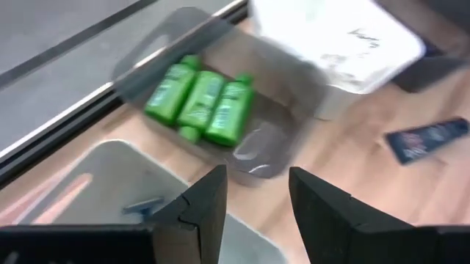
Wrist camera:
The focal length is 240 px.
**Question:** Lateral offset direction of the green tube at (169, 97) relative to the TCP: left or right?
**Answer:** left

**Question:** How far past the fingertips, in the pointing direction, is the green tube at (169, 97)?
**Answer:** 18.2cm

